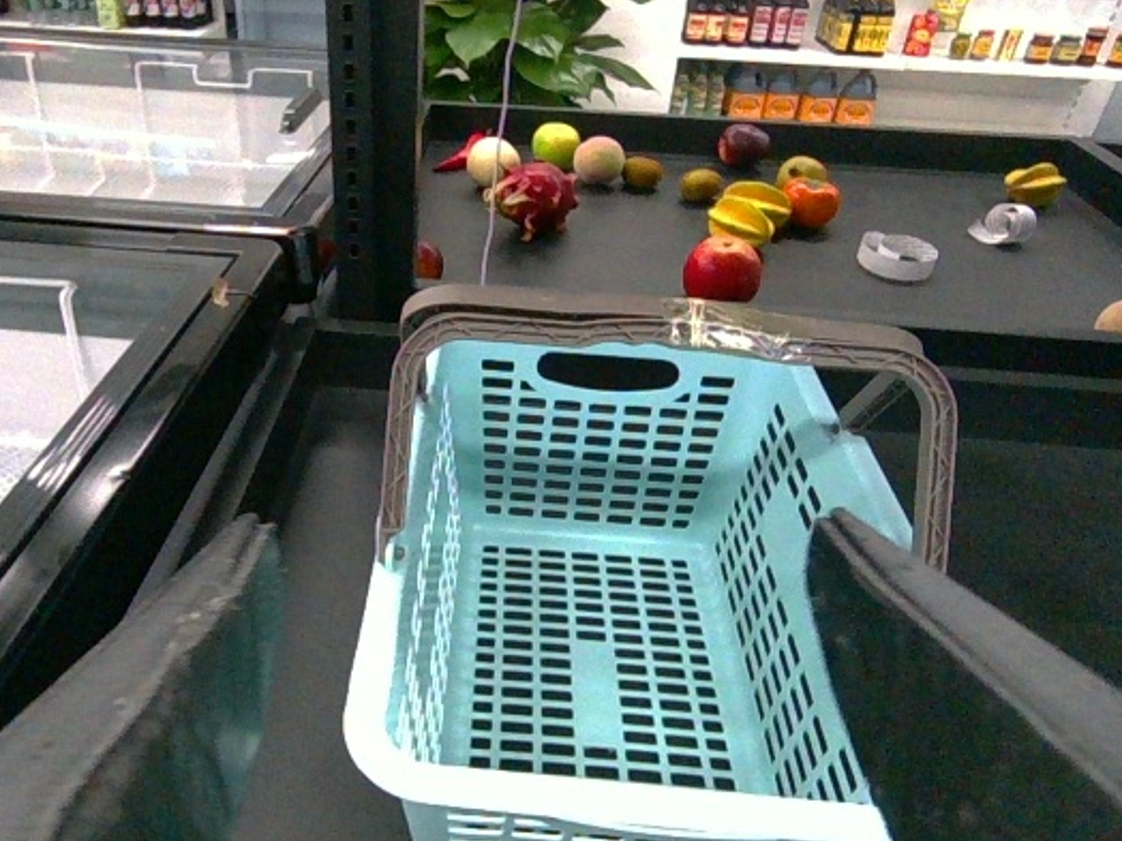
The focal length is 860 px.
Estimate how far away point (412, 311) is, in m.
0.452
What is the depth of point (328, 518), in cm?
74.6
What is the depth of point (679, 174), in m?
1.504
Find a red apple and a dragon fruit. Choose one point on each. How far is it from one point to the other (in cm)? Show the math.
Red apple: at (720, 266), depth ~ 107.4 cm
Dragon fruit: at (534, 193), depth ~ 120.7 cm
Offset in the image plane ~ 25.2 cm
Depth offset = 120.7 - 107.4 = 13.3 cm
Distance = sqrt(offset in the image plane**2 + depth offset**2) = sqrt(25.2**2 + 13.3**2) = 28.5 cm
